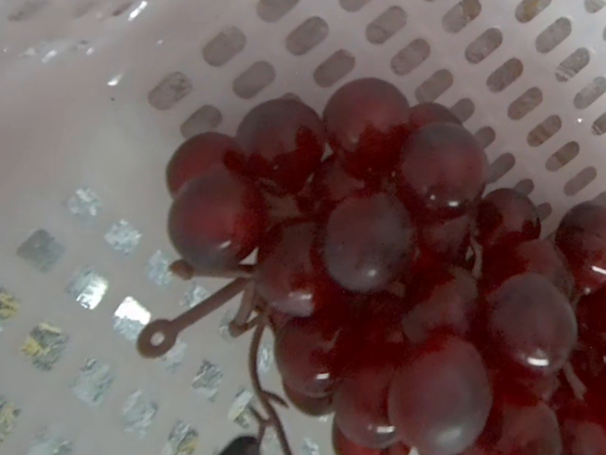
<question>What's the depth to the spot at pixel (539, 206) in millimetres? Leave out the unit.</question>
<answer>166</answer>
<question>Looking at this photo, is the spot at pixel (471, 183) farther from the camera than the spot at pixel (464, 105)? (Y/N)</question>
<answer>N</answer>
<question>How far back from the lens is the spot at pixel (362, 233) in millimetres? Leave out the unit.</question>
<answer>118</answer>
